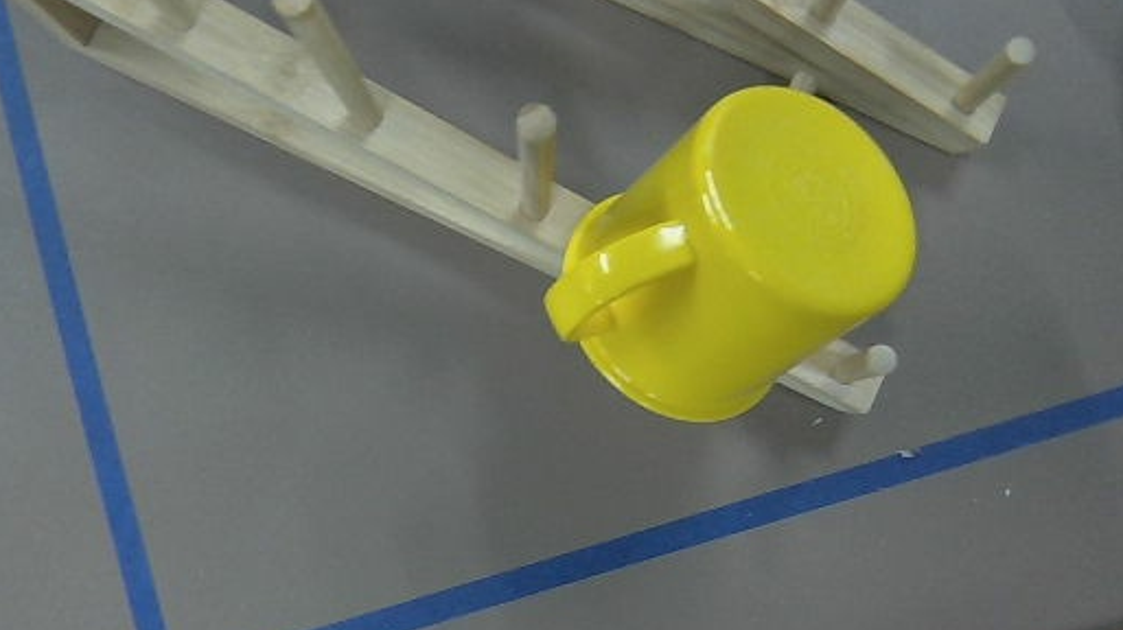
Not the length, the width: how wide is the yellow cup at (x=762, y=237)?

Best guess: 6.2 centimetres.

